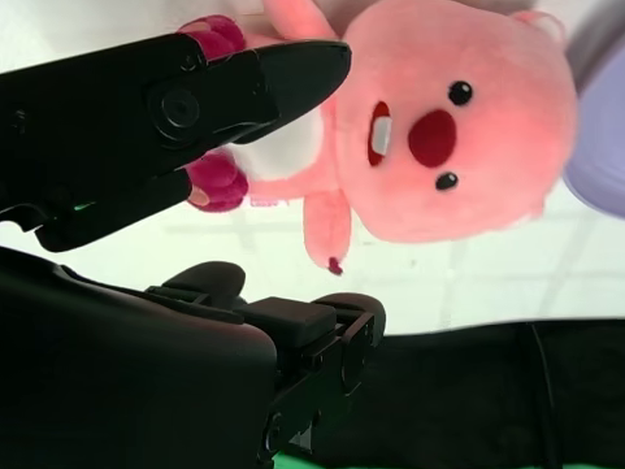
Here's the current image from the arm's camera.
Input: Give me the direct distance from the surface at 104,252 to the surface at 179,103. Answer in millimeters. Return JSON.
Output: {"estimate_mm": 385}
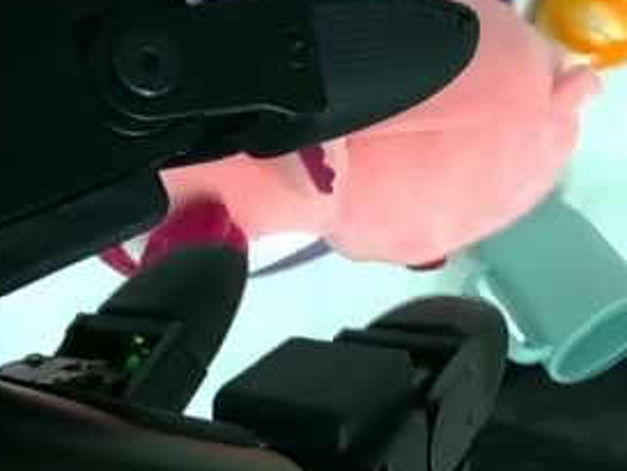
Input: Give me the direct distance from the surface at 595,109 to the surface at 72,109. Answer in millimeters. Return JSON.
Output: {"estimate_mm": 474}
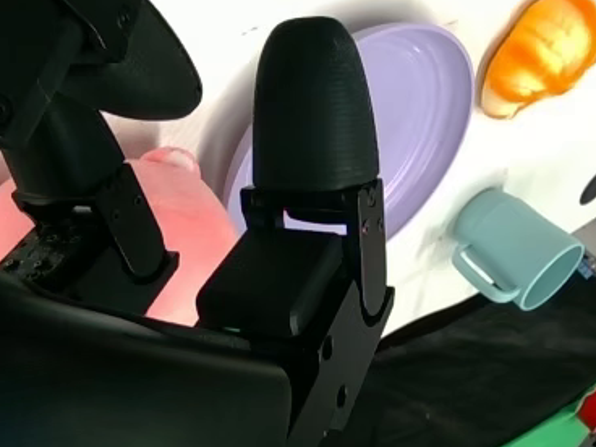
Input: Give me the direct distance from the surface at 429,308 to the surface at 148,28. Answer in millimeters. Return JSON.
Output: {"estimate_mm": 618}
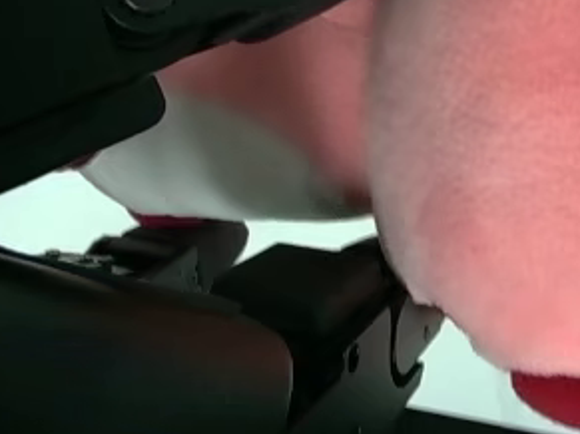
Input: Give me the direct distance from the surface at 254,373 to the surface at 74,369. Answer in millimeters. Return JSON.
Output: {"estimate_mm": 21}
